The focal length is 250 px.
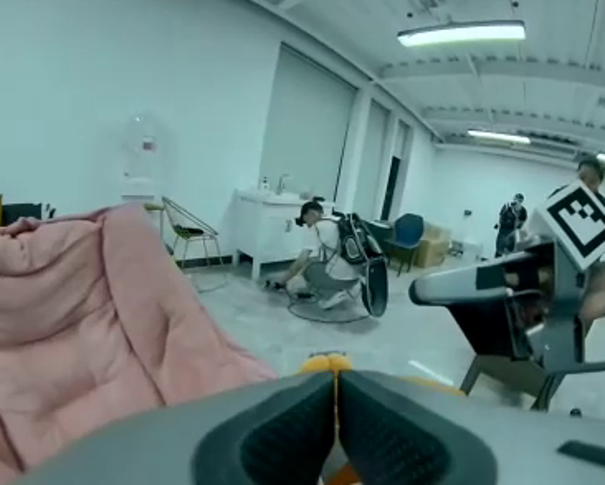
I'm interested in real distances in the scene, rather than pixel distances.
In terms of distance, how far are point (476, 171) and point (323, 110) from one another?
3.384m

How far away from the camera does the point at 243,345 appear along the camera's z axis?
1.400 metres

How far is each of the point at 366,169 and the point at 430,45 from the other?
2089mm

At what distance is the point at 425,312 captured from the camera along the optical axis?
2.055 meters

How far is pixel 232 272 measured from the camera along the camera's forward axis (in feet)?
7.971

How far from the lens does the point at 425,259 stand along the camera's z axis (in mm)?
3362

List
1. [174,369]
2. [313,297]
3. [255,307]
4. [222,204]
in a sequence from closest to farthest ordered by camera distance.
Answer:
[174,369] < [255,307] < [313,297] < [222,204]

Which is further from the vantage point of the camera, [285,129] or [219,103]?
[285,129]

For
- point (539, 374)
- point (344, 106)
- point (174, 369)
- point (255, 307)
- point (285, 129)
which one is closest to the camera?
point (174, 369)

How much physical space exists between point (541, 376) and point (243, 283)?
2.205 meters

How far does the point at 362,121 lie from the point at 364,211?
1504mm

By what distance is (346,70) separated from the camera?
2.928 meters

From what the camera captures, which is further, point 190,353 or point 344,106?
point 344,106

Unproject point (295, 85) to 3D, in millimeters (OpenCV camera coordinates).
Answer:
(-117, -1827, 2628)

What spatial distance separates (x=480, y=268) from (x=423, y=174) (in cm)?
542.7

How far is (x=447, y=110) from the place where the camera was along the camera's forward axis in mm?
3696

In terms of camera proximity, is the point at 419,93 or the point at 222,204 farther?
the point at 419,93

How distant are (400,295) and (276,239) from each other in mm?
1371

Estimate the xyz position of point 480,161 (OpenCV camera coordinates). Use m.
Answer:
(3.479, -1.648, 4.066)

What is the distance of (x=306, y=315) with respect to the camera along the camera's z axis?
1.815m

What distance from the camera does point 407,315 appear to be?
1962mm

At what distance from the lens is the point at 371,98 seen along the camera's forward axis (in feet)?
11.382

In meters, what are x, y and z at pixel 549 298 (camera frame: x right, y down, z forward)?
(0.185, 0.042, 0.132)
